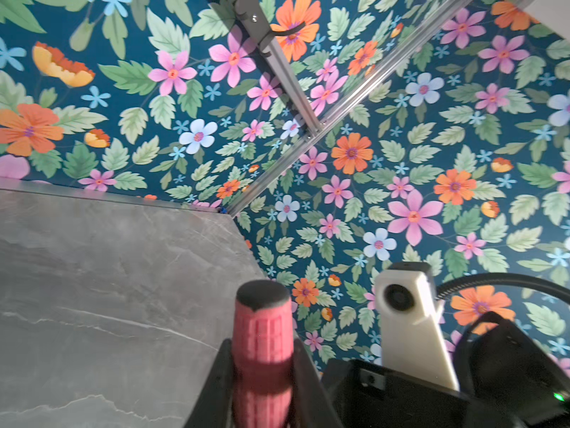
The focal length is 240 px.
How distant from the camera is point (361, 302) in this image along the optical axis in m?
0.746

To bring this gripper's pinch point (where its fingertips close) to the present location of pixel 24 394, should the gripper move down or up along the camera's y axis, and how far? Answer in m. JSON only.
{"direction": "down", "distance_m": 0.117}

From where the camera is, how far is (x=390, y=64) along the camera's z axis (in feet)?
2.408

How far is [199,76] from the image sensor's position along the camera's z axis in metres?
0.411

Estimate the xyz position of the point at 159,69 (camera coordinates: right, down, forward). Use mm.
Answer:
(-198, -211, 358)

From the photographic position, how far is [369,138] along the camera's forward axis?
0.759m

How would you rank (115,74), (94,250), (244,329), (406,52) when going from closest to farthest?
(244,329), (115,74), (94,250), (406,52)

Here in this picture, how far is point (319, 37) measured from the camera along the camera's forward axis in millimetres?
507

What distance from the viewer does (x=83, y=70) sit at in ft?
0.972

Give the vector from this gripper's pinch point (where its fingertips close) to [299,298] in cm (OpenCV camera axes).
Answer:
(5.3, 21.6, 71.8)

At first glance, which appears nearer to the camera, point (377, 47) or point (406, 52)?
point (377, 47)

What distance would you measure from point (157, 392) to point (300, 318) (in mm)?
551

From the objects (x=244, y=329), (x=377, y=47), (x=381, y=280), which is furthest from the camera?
(x=377, y=47)

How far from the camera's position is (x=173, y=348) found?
37.2 centimetres

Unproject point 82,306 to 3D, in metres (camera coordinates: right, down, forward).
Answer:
(-0.275, 0.117, 0.298)

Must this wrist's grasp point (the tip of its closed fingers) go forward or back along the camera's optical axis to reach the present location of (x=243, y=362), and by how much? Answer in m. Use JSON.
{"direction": "back", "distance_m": 0.017}

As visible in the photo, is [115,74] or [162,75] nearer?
[115,74]

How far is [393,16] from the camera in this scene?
1.967 feet

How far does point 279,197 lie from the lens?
84.9cm

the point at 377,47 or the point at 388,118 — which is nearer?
the point at 377,47

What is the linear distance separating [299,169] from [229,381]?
2.577ft

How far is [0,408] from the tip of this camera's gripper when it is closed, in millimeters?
299

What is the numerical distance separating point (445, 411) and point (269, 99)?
0.570 m

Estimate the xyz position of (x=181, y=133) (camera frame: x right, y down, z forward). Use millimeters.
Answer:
(-218, -155, 482)

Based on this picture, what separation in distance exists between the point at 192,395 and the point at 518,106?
930 mm

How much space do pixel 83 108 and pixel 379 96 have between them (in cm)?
74.7

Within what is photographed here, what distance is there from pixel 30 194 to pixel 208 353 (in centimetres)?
37.2
